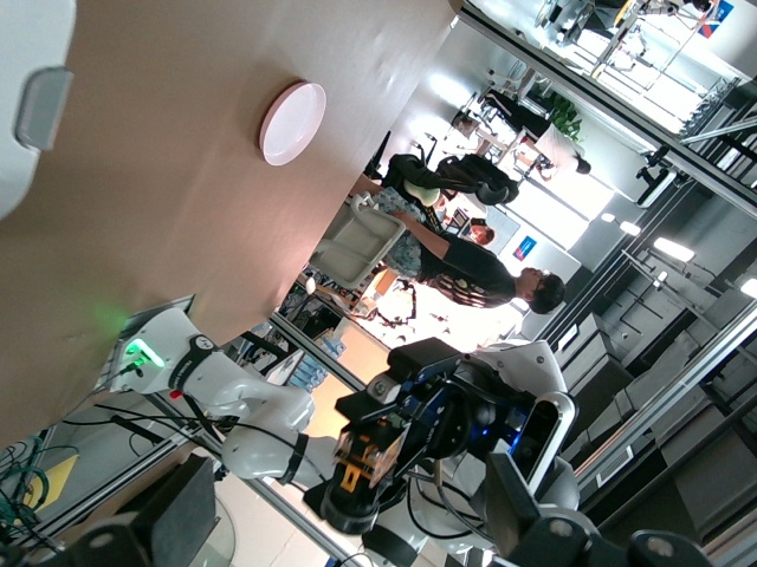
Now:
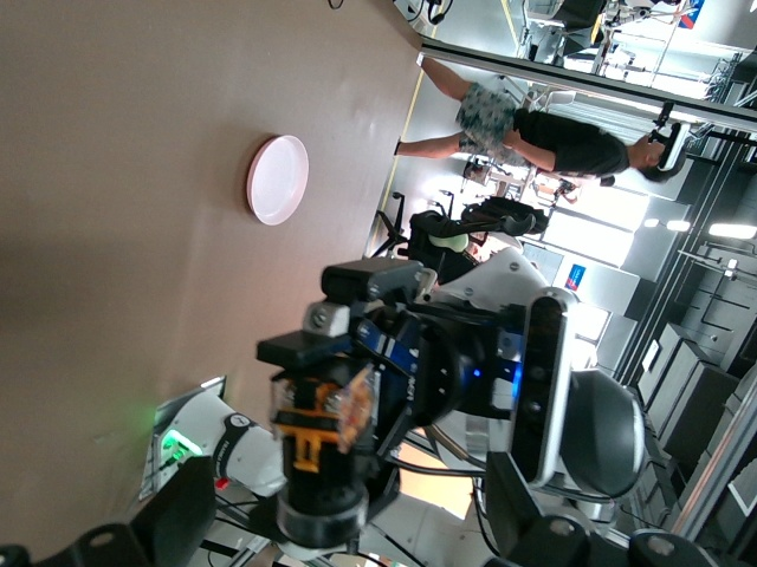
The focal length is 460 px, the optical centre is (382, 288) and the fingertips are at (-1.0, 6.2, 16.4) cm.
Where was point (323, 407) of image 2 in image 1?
[366, 457]
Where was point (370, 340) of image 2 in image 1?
[409, 407]
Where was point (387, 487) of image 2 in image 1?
[393, 496]
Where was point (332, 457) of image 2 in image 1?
[364, 487]
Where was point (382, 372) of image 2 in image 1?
[411, 426]
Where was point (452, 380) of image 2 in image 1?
[463, 435]
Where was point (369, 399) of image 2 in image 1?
[396, 451]
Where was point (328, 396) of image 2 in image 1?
[371, 452]
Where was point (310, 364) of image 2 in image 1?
[365, 423]
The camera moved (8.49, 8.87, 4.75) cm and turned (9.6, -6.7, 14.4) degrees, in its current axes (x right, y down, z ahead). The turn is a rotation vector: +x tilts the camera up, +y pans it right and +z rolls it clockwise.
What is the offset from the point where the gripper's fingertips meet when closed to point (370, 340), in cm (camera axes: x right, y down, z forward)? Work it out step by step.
In image 1: (409, 407)
Lens distortion: small
Corrected for the turn = (409, 407) rotated by (-9.6, 6.7, -14.4) degrees = (508, 477)
Shift in x = 508 − 370 = 138 px
Pixels from centre = 508 − 382 = 126 px
Depth = (focal length × move right − pixels from centre × move ahead) / shift = (460 × 8.49 − 126 × 4.75) / 138 = (3905.4 − 598.5) / 138 = 3306.9 / 138 = 24.0 cm
Right of the camera = (x − centre x) × depth / focal length = (370 − 382) × 24.0 / 460 = -0.6 cm
Down from the camera = (y − centre y) × depth / focal length = (340 − 288) × 24.0 / 460 = 2.7 cm
From the fingertips = (right, down, depth) − fingertips = (-0.6, 2.7, 24.0) − (-1.0, 6.2, 16.4) = (0.4, -3.5, 7.6) cm
Is that point where the fingertips would close? no
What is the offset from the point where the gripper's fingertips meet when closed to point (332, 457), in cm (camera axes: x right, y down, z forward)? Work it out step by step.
In image 1: (364, 487)
Lens distortion: small
Corrected for the turn = (364, 487) rotated by (-9.6, 6.7, -14.4) degrees = (484, 579)
Shift in x = 484 − 332 = 152 px
Pixels from centre = 484 − 382 = 102 px
Depth = (focal length × move right − pixels from centre × move ahead) / shift = (460 × 8.49 − 102 × 4.75) / 152 = (3905.4 − 484.5) / 152 = 3420.9 / 152 = 22.5 cm
Right of the camera = (x − centre x) × depth / focal length = (332 − 382) × 22.5 / 460 = -2.4 cm
Down from the camera = (y − centre y) × depth / focal length = (457 − 288) × 22.5 / 460 = 8.3 cm
From the fingertips = (right, down, depth) − fingertips = (-2.4, 8.3, 22.5) − (-1.0, 6.2, 16.4) = (-1.4, 2.1, 6.1) cm
Is that point where the fingertips would close? no
